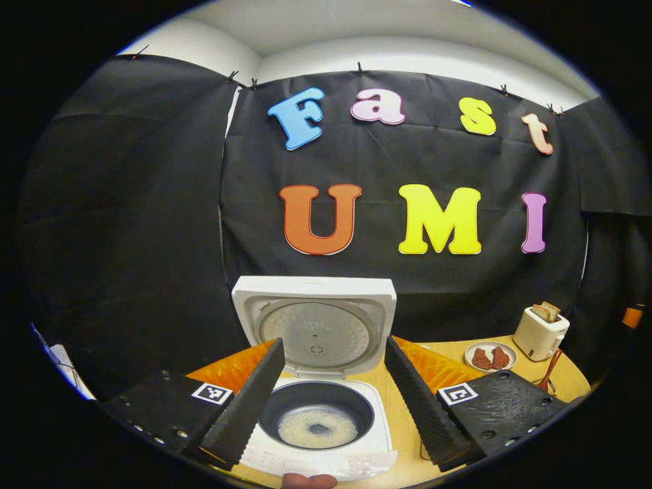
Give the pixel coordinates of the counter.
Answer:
[562,380]

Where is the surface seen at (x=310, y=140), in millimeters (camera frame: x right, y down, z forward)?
(-70, -464, 769)

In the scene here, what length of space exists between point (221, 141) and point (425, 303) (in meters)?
1.117

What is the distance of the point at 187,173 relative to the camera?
25.35 inches

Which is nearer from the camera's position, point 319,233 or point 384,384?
point 384,384

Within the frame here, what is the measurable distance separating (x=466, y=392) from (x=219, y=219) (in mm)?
915

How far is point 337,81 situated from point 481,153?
0.726 metres

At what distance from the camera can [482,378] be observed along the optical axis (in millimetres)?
61

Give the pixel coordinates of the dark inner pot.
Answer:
(317,422)

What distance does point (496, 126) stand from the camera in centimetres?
58.0

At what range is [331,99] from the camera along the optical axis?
734 millimetres

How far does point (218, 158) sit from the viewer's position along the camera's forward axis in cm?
76.0

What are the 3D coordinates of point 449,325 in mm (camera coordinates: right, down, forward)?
(495, 376, 717)

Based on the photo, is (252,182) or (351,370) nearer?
(351,370)

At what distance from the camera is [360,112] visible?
718mm

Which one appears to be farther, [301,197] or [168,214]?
[301,197]

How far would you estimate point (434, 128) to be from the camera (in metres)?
0.666

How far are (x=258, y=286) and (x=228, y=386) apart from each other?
19.7cm

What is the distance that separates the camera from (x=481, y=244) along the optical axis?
0.678 metres
